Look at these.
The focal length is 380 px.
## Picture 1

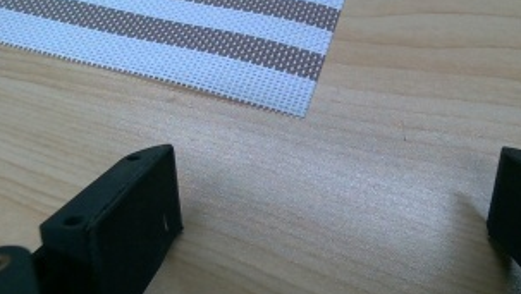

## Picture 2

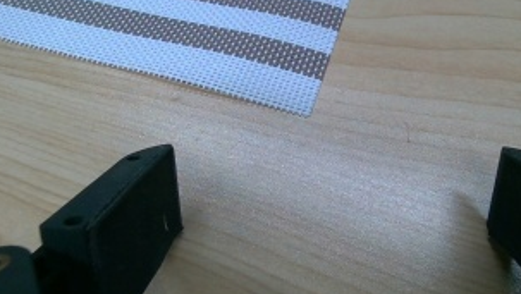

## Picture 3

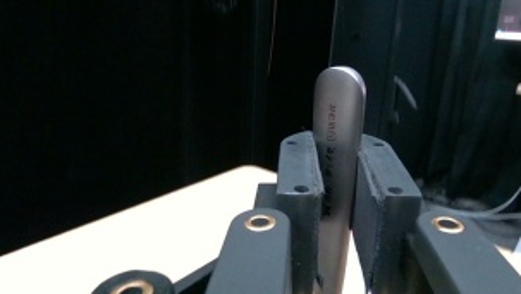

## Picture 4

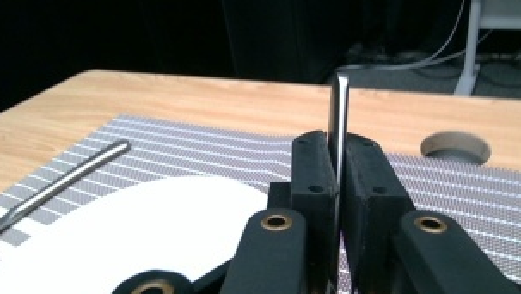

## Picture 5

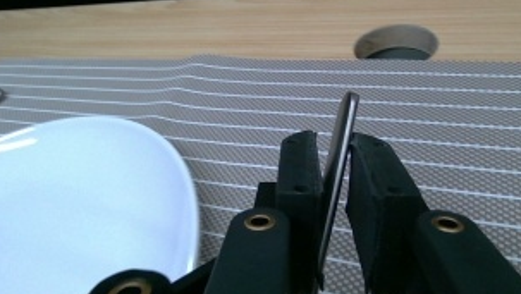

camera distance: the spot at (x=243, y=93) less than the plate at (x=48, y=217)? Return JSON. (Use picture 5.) {"result": false}
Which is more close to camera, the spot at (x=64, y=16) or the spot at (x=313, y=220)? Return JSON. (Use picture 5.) {"result": "spot at (x=313, y=220)"}
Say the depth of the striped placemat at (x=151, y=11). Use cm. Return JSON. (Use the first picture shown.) {"result_cm": 14.3}
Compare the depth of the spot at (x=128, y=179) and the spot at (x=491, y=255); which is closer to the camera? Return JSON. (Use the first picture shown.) {"result": "spot at (x=128, y=179)"}
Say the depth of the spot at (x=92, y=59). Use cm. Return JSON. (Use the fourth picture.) {"result_cm": 134.4}
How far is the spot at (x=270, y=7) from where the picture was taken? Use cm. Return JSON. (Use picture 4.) {"result_cm": 138.6}
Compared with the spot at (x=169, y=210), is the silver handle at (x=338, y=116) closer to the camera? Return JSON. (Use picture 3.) {"result": true}
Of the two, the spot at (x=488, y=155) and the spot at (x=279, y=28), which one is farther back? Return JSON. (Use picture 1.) {"result": "spot at (x=279, y=28)"}
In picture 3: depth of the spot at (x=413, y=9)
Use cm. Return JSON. {"result_cm": 148.0}
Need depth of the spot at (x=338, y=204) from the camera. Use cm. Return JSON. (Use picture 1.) {"result_cm": 10.3}
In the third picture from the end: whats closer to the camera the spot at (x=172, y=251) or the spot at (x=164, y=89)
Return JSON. {"result": "spot at (x=172, y=251)"}
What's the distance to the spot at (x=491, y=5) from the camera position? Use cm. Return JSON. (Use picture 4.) {"result_cm": 134.7}
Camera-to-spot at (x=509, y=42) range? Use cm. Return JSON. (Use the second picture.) {"result_cm": 12.3}
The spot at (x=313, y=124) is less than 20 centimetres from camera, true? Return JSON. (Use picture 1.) {"result": true}
